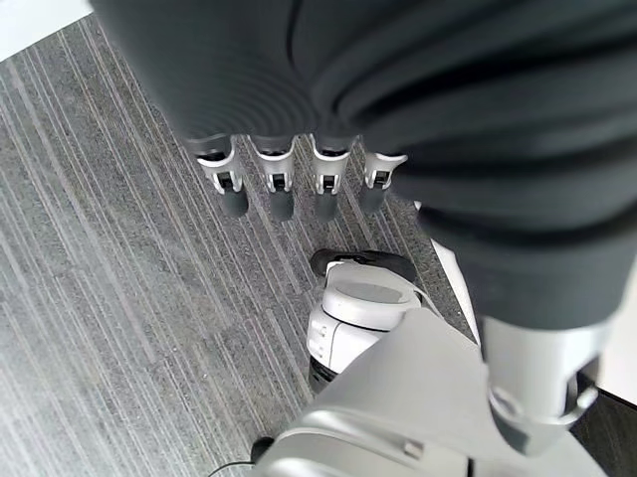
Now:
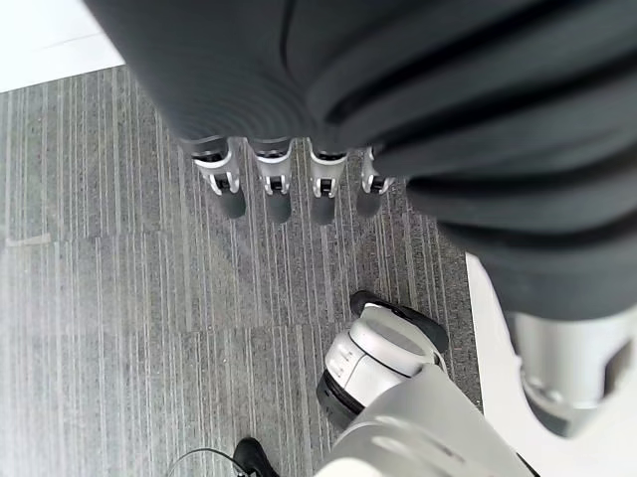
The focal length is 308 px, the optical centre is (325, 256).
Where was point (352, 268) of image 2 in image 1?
[301, 232]
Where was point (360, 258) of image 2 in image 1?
[305, 219]
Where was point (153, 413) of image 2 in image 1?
[151, 459]
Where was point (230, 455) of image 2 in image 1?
[248, 461]
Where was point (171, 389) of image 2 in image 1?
[160, 427]
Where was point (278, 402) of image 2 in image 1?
[276, 393]
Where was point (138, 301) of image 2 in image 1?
[82, 353]
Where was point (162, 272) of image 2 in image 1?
[96, 312]
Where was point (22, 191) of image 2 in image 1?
out of view
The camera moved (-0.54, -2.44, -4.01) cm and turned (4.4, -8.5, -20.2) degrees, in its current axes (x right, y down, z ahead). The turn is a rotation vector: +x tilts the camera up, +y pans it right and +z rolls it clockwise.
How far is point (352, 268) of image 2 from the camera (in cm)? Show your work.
Match in image 1: (301, 232)
Lens distortion: small
With the camera's turn undone = (301, 232) rotated by (-4.4, 8.5, 20.2) degrees = (351, 256)
Shift in y = 256 − 268 = -12 px
Pixels from centre = 256 − 256 = 0 px
Depth = (focal length × move down − pixels from centre × move ahead) ÷ shift = (308 × (-2.44) − 0 × (-4.01)) ÷ (-12) = (-751.52 − 0) ÷ (-12) = -751.52 ÷ (-12) = 62.6 cm
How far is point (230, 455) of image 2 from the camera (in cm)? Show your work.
Match in image 1: (248, 461)
Lens distortion: small
With the camera's turn undone = (248, 461) rotated by (-4.4, 8.5, 20.2) degrees = (222, 454)
Shift in x = 222 − 230 = -8 px, too small to triangulate
Depth ≈ 66.7 cm
